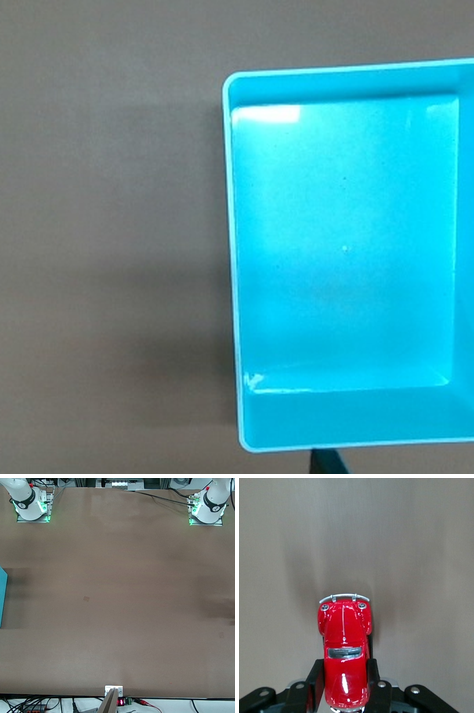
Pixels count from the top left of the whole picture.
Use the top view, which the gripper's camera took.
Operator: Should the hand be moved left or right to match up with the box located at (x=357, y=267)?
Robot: right
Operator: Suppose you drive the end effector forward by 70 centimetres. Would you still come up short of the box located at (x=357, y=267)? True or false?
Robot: False.
